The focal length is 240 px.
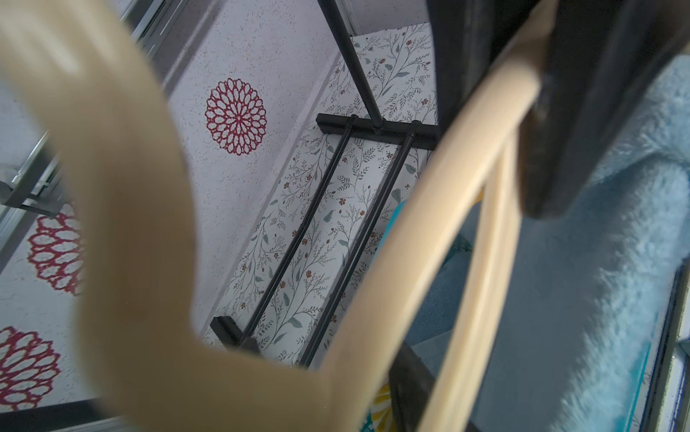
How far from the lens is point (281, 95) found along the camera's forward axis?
2.141ft

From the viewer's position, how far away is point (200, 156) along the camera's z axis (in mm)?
561

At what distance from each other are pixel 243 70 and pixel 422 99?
1.365ft

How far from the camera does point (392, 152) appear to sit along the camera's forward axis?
539 millimetres

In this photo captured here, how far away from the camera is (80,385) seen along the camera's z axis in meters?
0.537

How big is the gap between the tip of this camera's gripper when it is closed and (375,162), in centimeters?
49.5

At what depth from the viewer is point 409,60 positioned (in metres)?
0.602

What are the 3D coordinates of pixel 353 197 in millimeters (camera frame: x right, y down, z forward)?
(57, -35, 549)

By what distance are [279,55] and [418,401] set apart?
2.308 feet

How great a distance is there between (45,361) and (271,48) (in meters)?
0.794

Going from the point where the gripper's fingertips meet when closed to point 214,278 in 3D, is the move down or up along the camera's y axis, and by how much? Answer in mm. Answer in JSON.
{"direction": "down", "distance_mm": 121}

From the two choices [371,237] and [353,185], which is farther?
[353,185]

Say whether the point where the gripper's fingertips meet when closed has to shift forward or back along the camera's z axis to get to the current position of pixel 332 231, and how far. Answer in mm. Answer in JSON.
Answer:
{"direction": "forward", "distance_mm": 452}

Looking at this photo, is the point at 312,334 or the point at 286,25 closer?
the point at 312,334

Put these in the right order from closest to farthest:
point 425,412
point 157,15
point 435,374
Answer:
point 425,412, point 435,374, point 157,15

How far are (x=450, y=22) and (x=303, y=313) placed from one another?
1.725 ft

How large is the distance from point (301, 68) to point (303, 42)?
0.059 meters

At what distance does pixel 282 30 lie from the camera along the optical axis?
593mm

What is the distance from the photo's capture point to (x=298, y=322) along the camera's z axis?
1.683ft

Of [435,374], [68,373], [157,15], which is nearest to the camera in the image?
[435,374]

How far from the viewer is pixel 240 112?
59.2cm

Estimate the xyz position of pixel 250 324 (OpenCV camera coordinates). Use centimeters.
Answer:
(-17.7, 23.6, 55.0)

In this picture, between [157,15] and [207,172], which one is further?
[207,172]

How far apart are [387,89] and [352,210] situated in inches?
12.16

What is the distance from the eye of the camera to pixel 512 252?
0.062m

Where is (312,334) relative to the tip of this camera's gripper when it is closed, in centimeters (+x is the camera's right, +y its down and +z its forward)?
(-3.2, 17.7, 39.3)

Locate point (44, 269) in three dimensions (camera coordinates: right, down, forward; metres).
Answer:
(-0.515, 0.094, 0.436)
